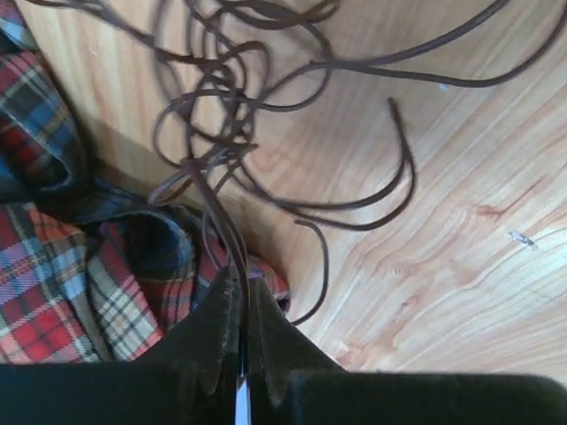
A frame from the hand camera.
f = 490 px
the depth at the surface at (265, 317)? 3.9 inches, roughly.
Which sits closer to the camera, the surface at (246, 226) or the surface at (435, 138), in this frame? Closer: the surface at (435, 138)
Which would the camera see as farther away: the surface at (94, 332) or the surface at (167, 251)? My answer is the surface at (167, 251).
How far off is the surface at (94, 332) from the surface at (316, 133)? Approximately 4.8 inches.
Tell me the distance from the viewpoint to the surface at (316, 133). That's 6.7 inches.
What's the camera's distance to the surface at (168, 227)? Depth: 9.3 inches.
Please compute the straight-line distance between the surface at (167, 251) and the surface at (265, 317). Looks like 5.5 inches.
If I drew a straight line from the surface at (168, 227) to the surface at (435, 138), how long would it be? Estimated: 5.4 inches.
